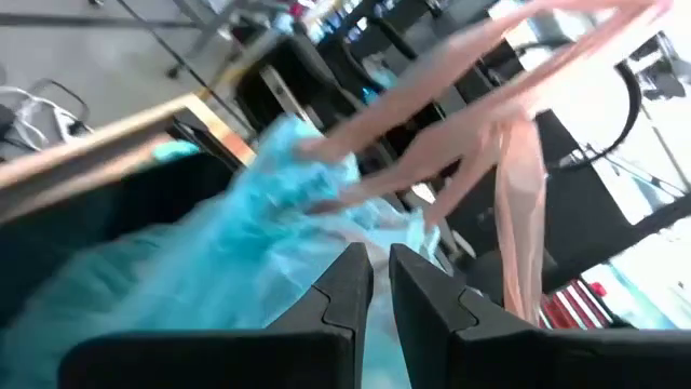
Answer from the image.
Operator: For this photo, is the surface at x=639, y=241 or the surface at x=158, y=48 closer to the camera?
Robot: the surface at x=639, y=241
Operator: Can you tell how far the surface at x=46, y=18 is from the camera?
Robot: roughly 1.60 metres
Operator: Please report the distance between the lens and the surface at x=132, y=23.
Robot: roughly 2.13 metres
Operator: Which would the camera see as farther away: the surface at x=23, y=143 or the surface at x=66, y=86?
Robot: the surface at x=66, y=86
Operator: If you stretched a string from the surface at x=132, y=23 straight to the surface at x=158, y=48, how long would it be?
Robot: roughly 0.19 metres
Operator: In three-dimensional space, how far apart are the surface at x=639, y=241 and the surface at x=66, y=86?
Robot: roughly 1.99 metres
